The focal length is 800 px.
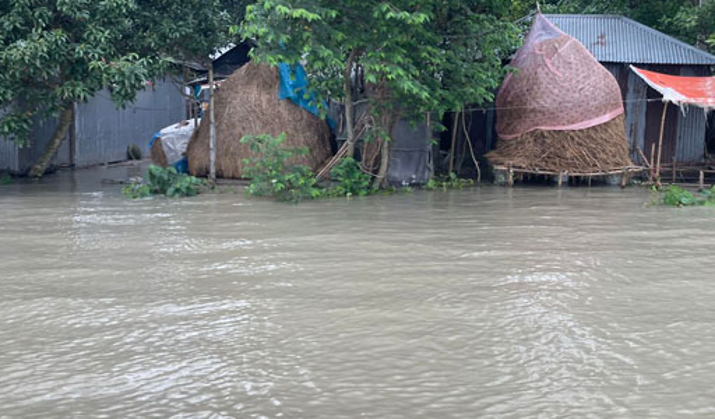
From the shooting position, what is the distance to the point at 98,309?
469 cm

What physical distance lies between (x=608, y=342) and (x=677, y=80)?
10.8 meters

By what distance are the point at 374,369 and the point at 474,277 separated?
212 centimetres

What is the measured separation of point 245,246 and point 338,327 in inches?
113

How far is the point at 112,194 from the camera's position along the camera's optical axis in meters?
11.6

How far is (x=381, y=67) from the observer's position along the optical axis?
1028cm

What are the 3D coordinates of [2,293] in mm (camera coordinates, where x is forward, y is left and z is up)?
(5094, 2201, -522)

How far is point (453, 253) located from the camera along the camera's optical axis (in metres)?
6.53

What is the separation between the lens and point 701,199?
1032cm

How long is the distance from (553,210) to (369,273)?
462 centimetres

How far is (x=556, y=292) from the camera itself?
16.5 feet

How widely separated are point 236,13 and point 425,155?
22.0 ft

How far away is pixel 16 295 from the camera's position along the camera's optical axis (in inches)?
199

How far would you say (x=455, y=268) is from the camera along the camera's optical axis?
230 inches

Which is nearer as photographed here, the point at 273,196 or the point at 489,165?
the point at 273,196

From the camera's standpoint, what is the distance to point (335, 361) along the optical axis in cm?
367

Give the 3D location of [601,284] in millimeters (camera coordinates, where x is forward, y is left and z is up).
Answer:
(5273, -1623, -498)

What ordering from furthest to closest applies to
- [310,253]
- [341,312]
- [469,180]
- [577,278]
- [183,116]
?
1. [183,116]
2. [469,180]
3. [310,253]
4. [577,278]
5. [341,312]

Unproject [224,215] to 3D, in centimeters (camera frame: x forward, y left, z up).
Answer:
(921, 152, -7)

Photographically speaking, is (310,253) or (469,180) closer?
(310,253)

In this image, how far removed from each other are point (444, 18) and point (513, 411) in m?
9.53

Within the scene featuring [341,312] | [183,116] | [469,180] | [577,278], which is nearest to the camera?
[341,312]

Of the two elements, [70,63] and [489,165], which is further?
[489,165]
